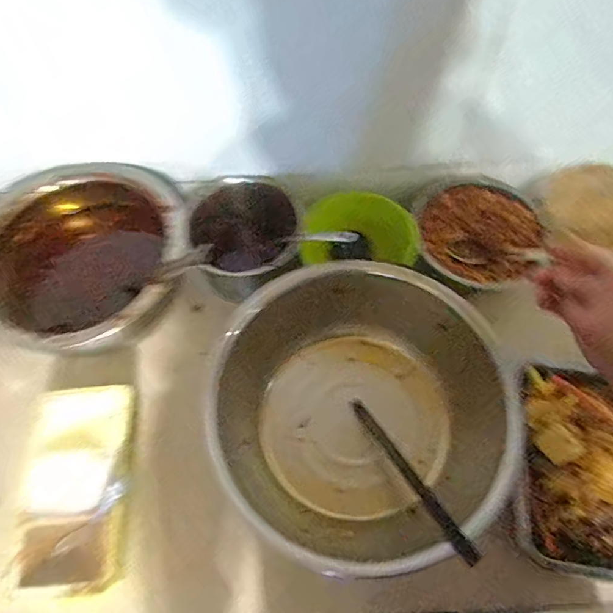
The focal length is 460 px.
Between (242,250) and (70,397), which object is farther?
(242,250)

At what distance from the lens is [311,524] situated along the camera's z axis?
1.848 feet

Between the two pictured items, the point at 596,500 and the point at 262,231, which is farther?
the point at 262,231

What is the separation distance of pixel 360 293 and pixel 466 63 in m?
0.382

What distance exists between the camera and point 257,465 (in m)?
0.600

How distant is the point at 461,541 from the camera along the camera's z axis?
0.453 meters

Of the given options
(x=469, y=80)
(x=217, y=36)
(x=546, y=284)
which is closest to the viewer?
(x=546, y=284)

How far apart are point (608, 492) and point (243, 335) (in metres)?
0.510

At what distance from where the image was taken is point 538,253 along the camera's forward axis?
677mm

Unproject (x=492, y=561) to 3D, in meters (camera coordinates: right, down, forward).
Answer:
(0.227, 0.311, 0.560)

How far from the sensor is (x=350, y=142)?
2.688 ft

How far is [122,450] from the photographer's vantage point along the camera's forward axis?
58.3 centimetres

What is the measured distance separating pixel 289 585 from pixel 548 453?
14.36 inches

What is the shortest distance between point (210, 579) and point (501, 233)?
0.640 m

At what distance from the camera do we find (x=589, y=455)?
0.573 m

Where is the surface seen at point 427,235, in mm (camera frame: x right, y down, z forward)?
(195, -114, 742)

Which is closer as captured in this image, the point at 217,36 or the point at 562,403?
the point at 562,403

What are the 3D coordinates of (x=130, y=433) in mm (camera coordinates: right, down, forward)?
(-229, 165, 598)

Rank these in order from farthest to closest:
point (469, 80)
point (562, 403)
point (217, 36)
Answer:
1. point (217, 36)
2. point (469, 80)
3. point (562, 403)

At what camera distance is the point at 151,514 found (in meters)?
0.597

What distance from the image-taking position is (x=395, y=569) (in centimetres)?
45.6

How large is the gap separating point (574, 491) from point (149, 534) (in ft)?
1.746

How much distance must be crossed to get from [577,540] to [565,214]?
522 millimetres
